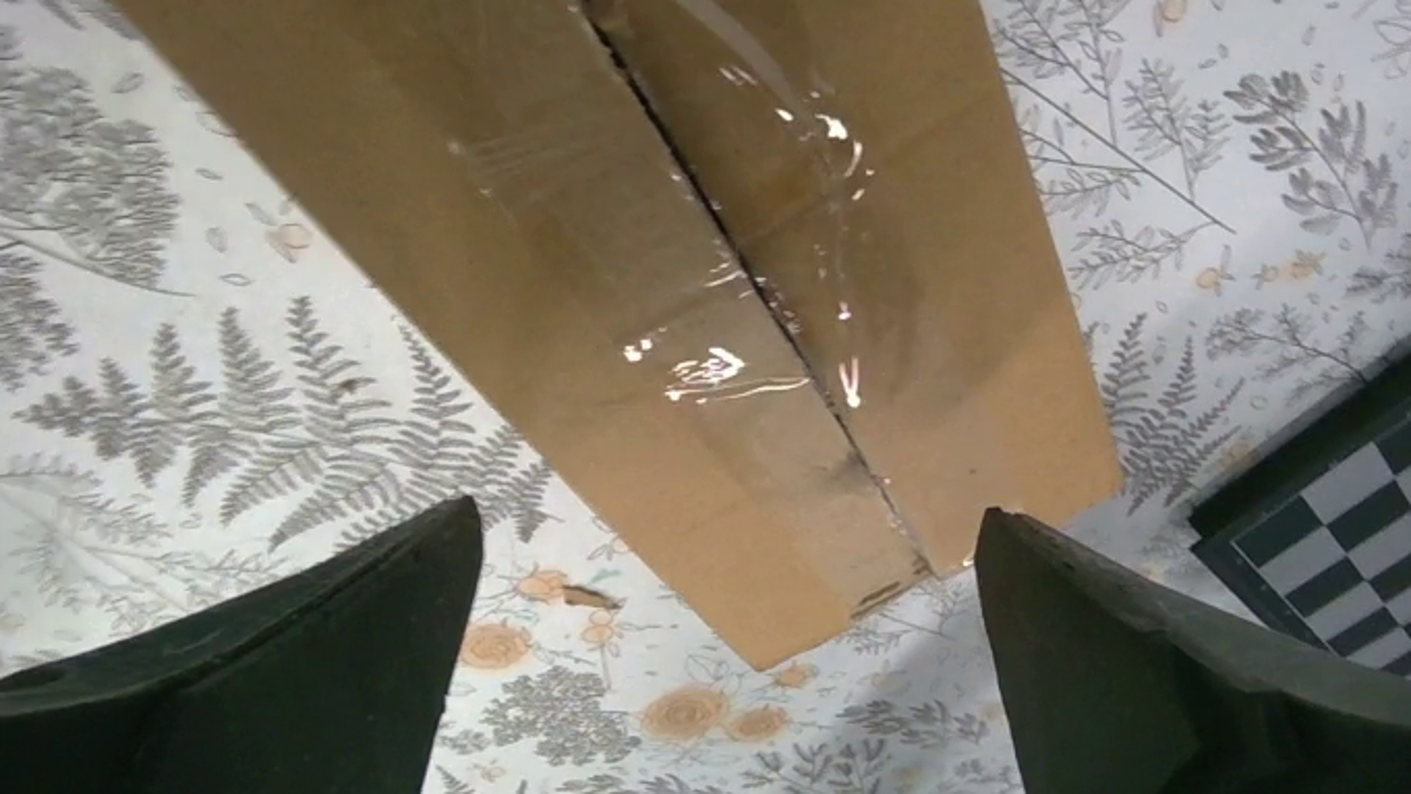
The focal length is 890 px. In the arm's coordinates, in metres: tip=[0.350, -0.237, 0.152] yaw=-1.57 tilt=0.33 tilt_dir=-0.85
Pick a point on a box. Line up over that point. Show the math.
Box: at (852, 336)
Going straight down, the gripper lands at: (701, 461)
Gap right in the image: about 0.026 m
Gap up in the image: about 0.023 m
Image right, in the arm's axes = (cos(yaw), sin(yaw)) = (cos(-1.57), sin(-1.57)) = (0.001, -1.000)
Image up, in the arm's axes = (-sin(yaw), cos(yaw)) = (1.000, 0.001)
Move = gap right * image right + gap up * image up = 0.026 * (0.001, -1.000) + 0.023 * (1.000, 0.001) = (0.023, -0.026) m
New position = tip + move = (0.350, -0.237) + (0.023, -0.026) = (0.373, -0.263) m
Length of the move = sqrt(0.023^2 + (-0.026)^2) = 0.035 m
Already lined up (within 0.02 m)? 0.035 >= 0.02, so no
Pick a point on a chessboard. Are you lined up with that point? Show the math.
Chessboard: at (1407, 548)
Going straight down, the gripper lands at: (701, 461)
Gap right in the image: about 0.379 m
Gap up in the image: about -0.214 m
Image right, in the arm's axes = (cos(yaw), sin(yaw)) = (cos(-1.57), sin(-1.57)) = (0.001, -1.000)
Image up, in the arm's axes = (-sin(yaw), cos(yaw)) = (1.000, 0.001)
Move = gap right * image right + gap up * image up = 0.379 * (0.001, -1.000) + (-0.214) * (1.000, 0.001) = (-0.214, -0.379) m
New position = tip + move = (0.350, -0.237) + (-0.214, -0.379) = (0.136, -0.616) m
Length of the move = sqrt((-0.214)^2 + (-0.379)^2) = 0.435 m
Lined up (within 0.02 m)? 0.435 >= 0.02, so no
